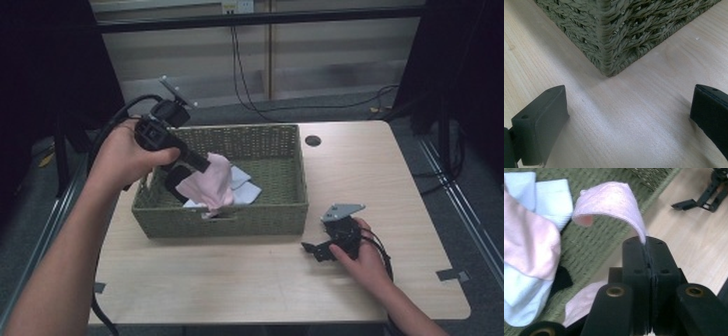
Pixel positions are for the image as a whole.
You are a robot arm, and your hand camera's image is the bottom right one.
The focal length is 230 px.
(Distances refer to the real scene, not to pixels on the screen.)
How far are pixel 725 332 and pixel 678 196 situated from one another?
0.388m

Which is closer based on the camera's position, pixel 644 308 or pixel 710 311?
pixel 710 311

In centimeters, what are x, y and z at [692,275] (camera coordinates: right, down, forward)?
(13.5, 4.2, 39.4)

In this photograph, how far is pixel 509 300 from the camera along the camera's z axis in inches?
11.14

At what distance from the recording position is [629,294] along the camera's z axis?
0.070 metres

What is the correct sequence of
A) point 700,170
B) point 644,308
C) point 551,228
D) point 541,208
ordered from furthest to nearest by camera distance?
point 700,170, point 541,208, point 551,228, point 644,308

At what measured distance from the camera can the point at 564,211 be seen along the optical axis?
34.7cm

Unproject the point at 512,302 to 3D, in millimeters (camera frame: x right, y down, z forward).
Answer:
(-128, 61, 283)

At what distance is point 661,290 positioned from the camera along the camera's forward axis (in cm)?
8.1

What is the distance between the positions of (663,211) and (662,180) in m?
0.067

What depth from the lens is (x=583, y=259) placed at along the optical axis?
1.158 feet

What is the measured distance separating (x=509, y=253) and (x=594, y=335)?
265mm

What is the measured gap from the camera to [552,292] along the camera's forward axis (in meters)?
0.327

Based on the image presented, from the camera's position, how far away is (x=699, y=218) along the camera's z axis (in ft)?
1.358

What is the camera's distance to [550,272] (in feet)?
0.998

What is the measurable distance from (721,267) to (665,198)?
0.160 metres

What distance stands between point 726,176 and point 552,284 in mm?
306

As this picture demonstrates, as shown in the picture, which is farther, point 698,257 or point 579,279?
point 698,257

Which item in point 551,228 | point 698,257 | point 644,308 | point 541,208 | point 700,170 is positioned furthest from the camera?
point 700,170

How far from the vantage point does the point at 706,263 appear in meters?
0.403

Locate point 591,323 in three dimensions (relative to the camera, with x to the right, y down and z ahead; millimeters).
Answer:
(-6, 18, 58)

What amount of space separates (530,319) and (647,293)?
25.9cm

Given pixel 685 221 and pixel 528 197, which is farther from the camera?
pixel 685 221
